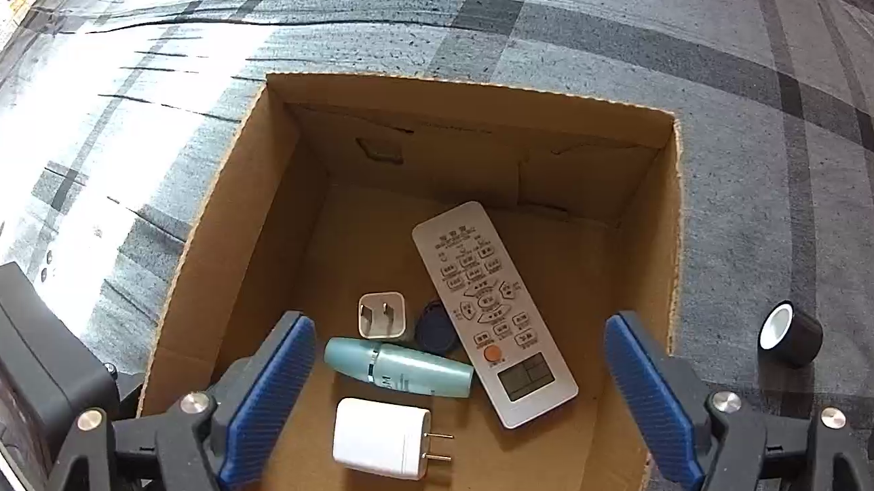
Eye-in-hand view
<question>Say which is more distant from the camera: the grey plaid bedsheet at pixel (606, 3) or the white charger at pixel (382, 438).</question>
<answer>grey plaid bedsheet</answer>
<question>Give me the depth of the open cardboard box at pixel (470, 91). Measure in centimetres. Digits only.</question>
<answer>18.6</answer>
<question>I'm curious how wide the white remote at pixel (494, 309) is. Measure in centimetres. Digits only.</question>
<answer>4.7</answer>
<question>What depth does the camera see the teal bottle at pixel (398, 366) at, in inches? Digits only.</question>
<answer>8.5</answer>
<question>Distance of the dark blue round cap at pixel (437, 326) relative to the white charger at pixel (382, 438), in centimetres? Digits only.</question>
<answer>7.5</answer>
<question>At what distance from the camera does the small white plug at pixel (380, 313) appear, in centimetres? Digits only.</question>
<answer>22.7</answer>
